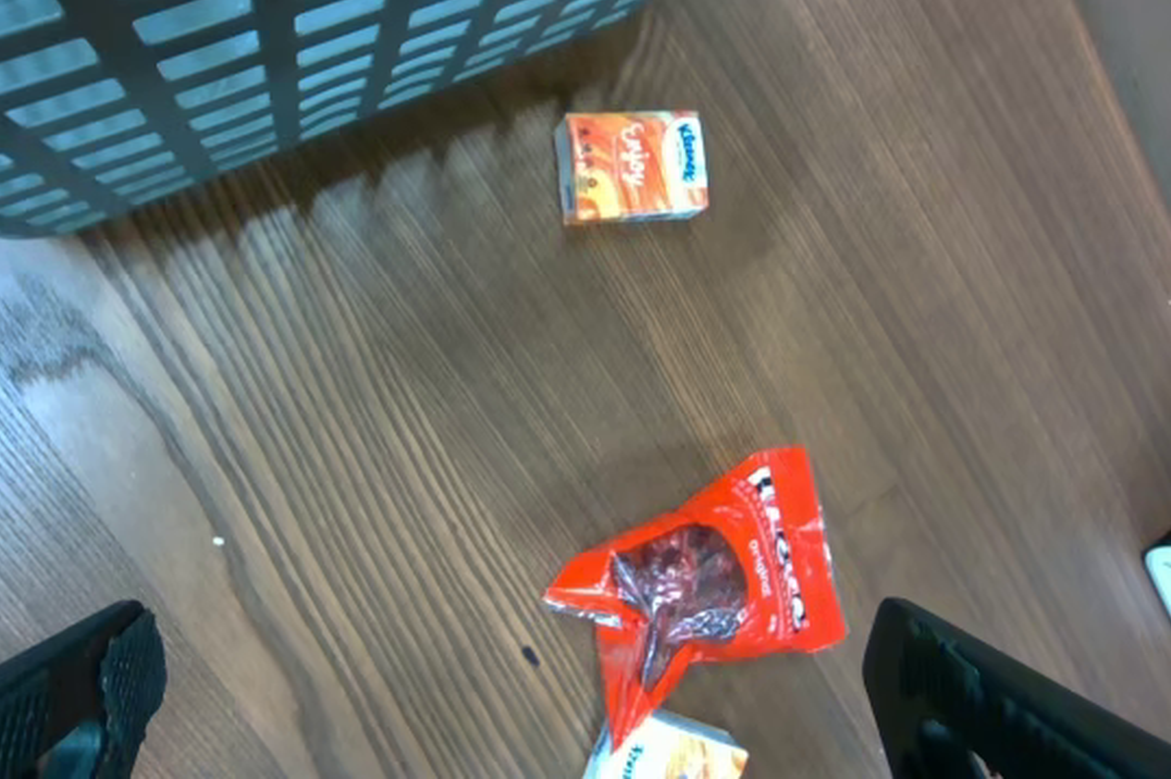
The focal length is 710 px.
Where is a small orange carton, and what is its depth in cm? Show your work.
Location: (632, 157)
Edge pixels: (561, 169), (704, 163)
Span in the image = sqrt((704 - 561)^2 + (169 - 163)^2) = 143 px
True span ≈ 7.6 cm
Depth = focal length * true span / span in the image = 710 * 7.6 / 143 = 37.7 cm
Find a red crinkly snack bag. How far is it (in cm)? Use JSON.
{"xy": [704, 590], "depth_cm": 34.6}
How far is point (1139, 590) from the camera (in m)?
0.47
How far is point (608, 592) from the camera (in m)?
0.34
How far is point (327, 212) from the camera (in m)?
0.35
